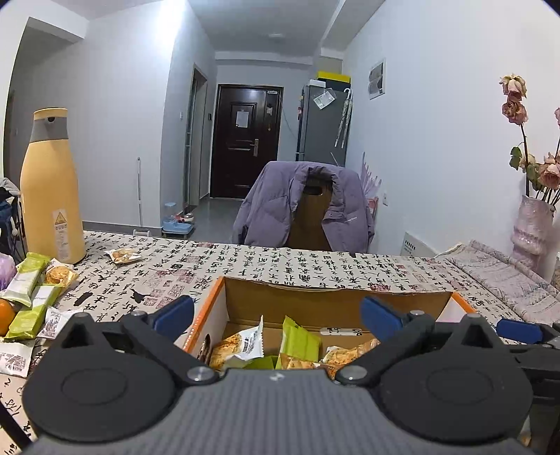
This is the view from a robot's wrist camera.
The depth offset of pixel [383, 218] relative to pixel [283, 271] is 1335 mm.
Looking through the camera, pixel [239, 252] is about 558 mm away.
The camera is separated from pixel [246, 393] by 51 mm.
